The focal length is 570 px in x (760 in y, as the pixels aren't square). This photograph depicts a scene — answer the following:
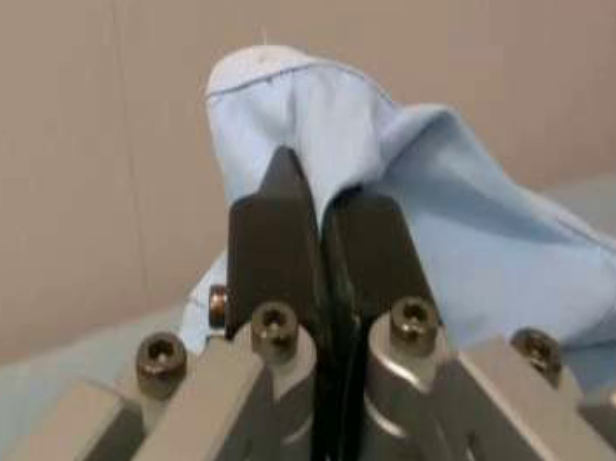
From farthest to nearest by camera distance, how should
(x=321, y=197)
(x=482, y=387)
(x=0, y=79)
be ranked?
(x=0, y=79), (x=321, y=197), (x=482, y=387)

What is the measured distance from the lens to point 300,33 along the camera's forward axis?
0.529 m

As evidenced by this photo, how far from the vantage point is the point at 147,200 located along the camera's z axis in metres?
0.508

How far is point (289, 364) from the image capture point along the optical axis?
0.094 metres

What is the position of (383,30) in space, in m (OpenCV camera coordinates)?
(0.074, -0.150, 0.566)

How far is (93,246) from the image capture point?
1.626ft

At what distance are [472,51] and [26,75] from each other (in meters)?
0.447

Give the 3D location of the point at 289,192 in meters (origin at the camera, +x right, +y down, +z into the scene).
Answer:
(-0.004, -0.007, 0.129)

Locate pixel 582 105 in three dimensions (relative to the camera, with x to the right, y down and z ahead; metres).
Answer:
(0.326, -0.114, 0.707)

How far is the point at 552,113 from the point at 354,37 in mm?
279

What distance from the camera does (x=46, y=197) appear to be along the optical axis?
465 millimetres

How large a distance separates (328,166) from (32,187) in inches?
15.88

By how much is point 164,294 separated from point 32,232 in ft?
0.432

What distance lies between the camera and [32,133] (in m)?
0.445

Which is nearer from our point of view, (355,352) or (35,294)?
(355,352)

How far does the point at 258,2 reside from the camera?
50.2 cm

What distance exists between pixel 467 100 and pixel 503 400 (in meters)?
0.593

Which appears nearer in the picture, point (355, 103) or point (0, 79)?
point (355, 103)

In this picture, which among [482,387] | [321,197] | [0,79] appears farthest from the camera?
[0,79]

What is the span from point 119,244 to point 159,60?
0.435 feet

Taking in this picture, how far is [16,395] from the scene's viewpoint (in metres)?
0.430

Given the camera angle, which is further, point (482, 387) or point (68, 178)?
point (68, 178)

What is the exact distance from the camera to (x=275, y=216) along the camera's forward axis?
0.119m
